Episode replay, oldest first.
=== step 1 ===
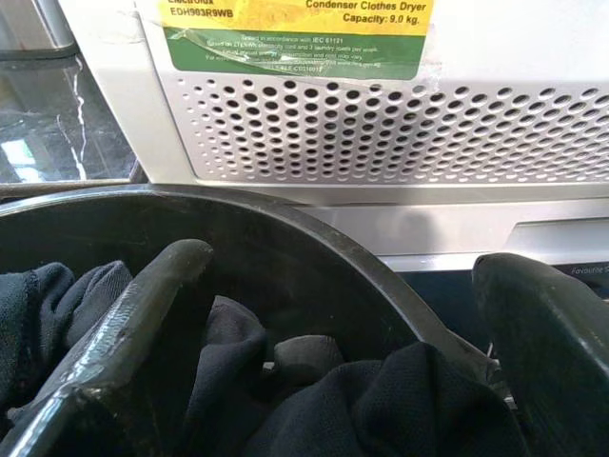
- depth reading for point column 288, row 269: 0.19m
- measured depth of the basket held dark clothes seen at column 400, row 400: 0.09m
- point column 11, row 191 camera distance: 0.28m
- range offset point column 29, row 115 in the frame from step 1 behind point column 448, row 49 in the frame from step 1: 0.21m
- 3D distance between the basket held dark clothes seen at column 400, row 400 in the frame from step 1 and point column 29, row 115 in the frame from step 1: 0.38m
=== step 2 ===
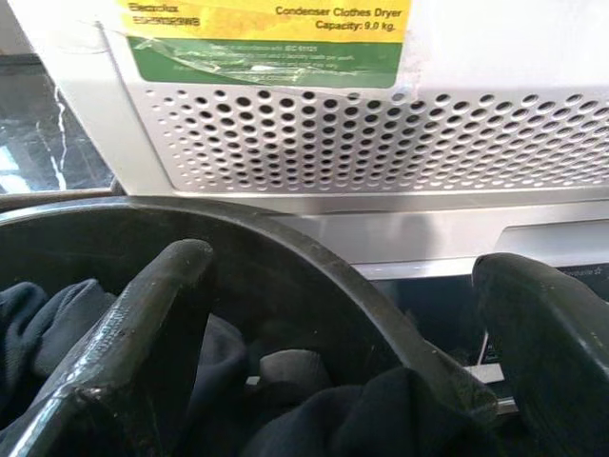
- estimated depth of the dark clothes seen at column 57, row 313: 0.14m
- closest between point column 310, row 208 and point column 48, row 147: Point column 310, row 208
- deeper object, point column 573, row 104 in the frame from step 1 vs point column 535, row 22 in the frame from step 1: Point column 573, row 104 in the frame from step 1
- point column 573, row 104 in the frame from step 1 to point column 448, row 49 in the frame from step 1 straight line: 0.07m
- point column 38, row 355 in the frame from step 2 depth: 0.13m
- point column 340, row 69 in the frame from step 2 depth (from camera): 0.12m
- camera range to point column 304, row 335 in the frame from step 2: 0.17m
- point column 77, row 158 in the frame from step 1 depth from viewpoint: 0.29m
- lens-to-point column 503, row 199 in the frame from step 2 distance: 0.21m
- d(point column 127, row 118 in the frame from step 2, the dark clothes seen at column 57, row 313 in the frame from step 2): 0.08m
